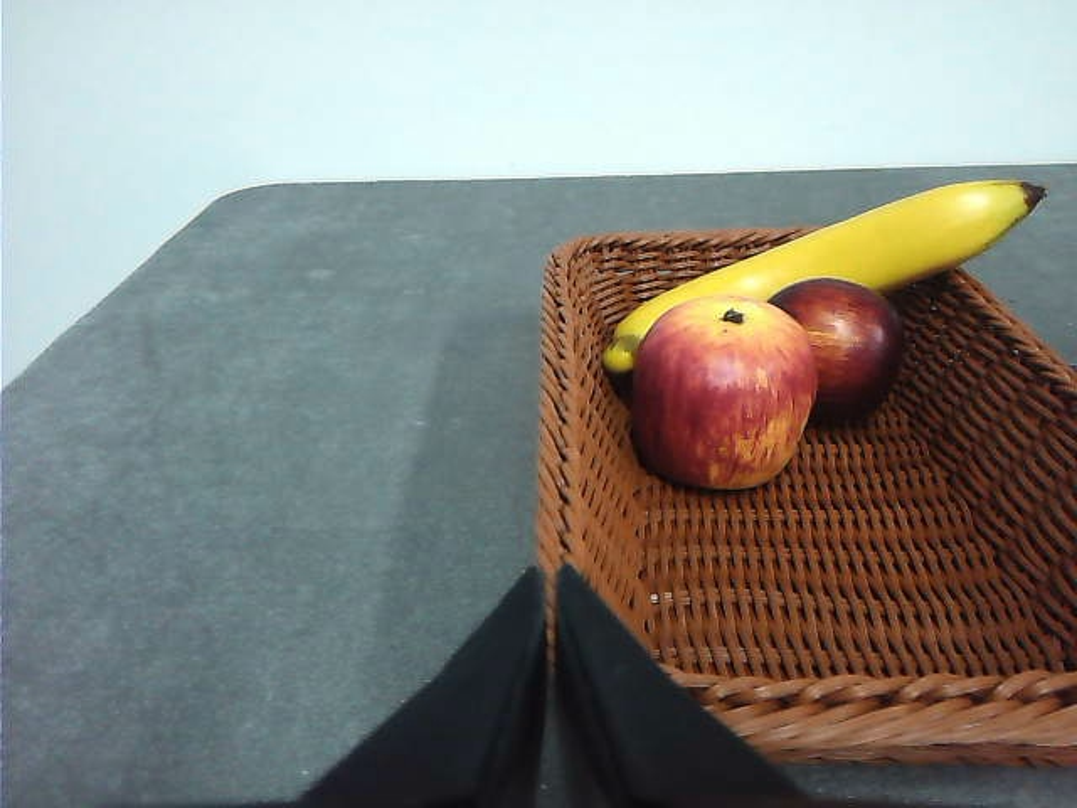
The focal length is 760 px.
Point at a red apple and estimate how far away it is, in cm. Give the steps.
Pixel: (724, 377)
Opposite edges: (718, 489), (729, 297)
Size in the image = √((729 − 718)² + (489 − 297)²) = 192 px
Real size ≈ 7.4 cm
Depth = focal length × real size / size in the image = 760 × 7.4 / 192 = 29.3 cm
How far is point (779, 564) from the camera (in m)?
0.275
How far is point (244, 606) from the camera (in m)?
0.272
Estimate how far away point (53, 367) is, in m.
0.415
